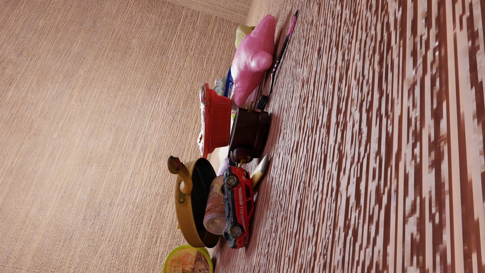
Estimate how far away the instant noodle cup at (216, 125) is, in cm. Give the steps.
Edges: (208, 83), (204, 158)
Real size ~ 18.7 cm
Apparent size = sqrt((208 - 204)**2 + (158 - 83)**2) = 75 px
Focal length ~ 350 px
Distance from the camera = focal length * real size / apparent size = 350 * 18.7 / 75 = 87.3 cm
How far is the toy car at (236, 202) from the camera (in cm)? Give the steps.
Edges: (238, 166), (238, 248)
Real size ~ 12.1 cm
Apparent size = 248 - 166 = 82 px
Distance from the camera = focal length * real size / apparent size = 350 * 12.1 / 82 = 51.6 cm
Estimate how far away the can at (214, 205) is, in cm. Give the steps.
Edges: (217, 176), (220, 235)
Real size ~ 11.9 cm
Apparent size = sqrt((220 - 217)**2 + (235 - 176)**2) = 59 px
Distance from the camera = focal length * real size / apparent size = 350 * 11.9 / 59 = 70.6 cm
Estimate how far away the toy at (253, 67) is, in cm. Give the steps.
Edges: (270, 14), (233, 109)
Real size ~ 22.5 cm
Apparent size = sqrt((270 - 233)**2 + (109 - 14)**2) = 102 px
Distance from the camera = focal length * real size / apparent size = 350 * 22.5 / 102 = 77.2 cm
